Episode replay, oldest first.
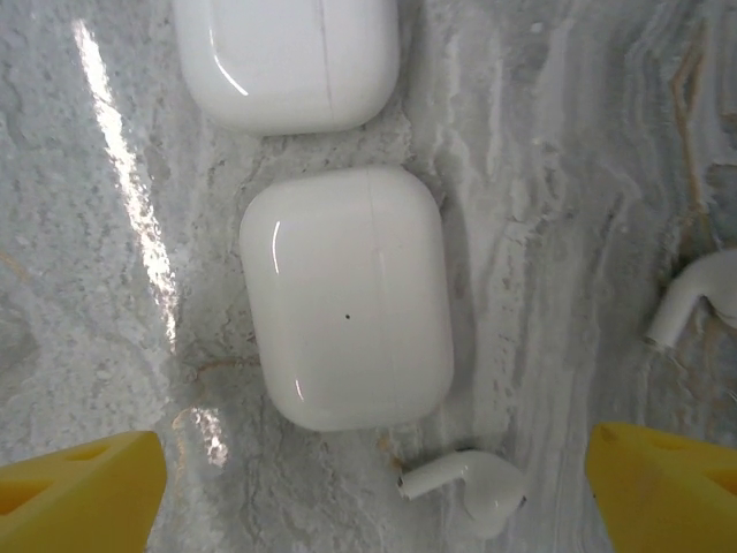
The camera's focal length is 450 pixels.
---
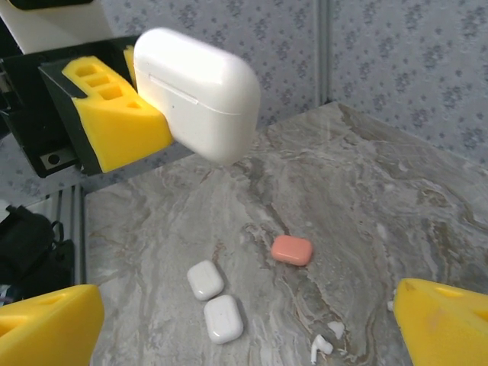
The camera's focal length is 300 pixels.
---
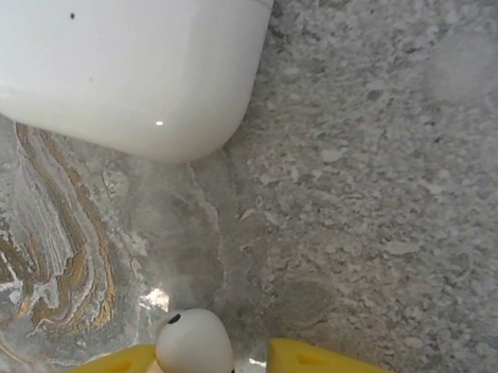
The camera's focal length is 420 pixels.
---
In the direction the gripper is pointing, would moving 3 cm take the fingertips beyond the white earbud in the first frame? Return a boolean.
true

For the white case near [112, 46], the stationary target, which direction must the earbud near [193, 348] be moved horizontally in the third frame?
left

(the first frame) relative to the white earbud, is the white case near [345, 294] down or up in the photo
up

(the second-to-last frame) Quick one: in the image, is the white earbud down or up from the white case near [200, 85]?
down

